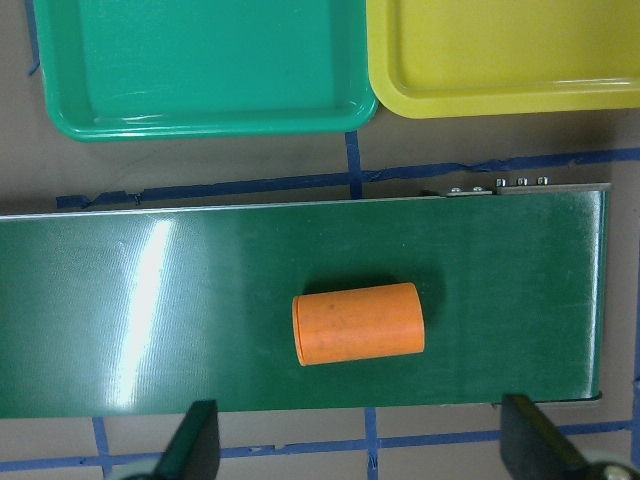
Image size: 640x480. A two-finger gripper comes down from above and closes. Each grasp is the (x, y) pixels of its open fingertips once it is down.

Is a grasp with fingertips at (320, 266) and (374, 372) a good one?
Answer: Yes

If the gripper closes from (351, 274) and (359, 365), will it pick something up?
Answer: Yes

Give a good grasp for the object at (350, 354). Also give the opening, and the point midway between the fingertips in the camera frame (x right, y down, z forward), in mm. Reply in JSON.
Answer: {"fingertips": [[351, 274], [362, 365]], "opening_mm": 66, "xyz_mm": [24, 55, 321]}

